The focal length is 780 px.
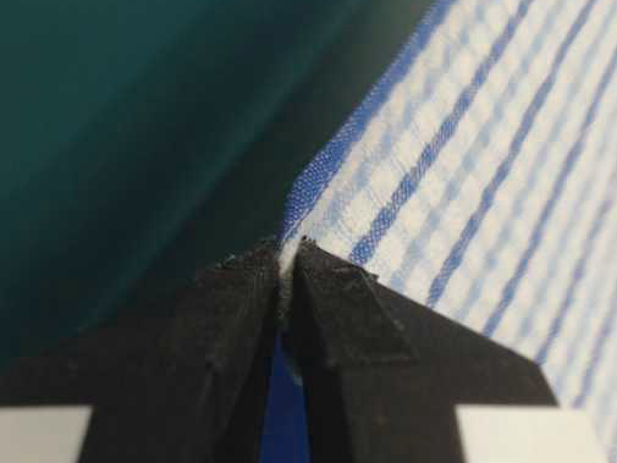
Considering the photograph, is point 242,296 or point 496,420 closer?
point 496,420

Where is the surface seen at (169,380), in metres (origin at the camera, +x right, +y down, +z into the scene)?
(-0.016, 0.017, 0.090)

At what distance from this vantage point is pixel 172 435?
81 millimetres

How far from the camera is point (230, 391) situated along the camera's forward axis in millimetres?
101

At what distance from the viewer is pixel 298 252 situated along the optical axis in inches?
6.10

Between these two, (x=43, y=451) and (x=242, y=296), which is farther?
(x=242, y=296)

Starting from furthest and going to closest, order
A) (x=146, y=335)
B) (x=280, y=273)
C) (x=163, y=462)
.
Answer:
(x=280, y=273) > (x=146, y=335) > (x=163, y=462)

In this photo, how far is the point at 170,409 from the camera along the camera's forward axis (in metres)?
0.086

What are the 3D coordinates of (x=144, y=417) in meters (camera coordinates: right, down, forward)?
(-0.018, 0.020, 0.085)

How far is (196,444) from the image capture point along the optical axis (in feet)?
0.271

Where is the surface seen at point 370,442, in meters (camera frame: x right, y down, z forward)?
(0.006, 0.022, 0.081)

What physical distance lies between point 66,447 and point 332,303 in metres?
0.050

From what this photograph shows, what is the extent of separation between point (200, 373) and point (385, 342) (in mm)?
26

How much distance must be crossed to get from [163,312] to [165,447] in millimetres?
38

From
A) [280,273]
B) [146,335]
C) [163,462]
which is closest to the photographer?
[163,462]

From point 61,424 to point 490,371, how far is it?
0.049m

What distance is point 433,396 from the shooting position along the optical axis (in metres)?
0.089

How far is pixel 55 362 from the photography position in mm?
93

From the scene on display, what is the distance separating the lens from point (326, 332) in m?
0.103

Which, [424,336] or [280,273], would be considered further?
[280,273]

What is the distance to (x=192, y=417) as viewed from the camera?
0.279 ft
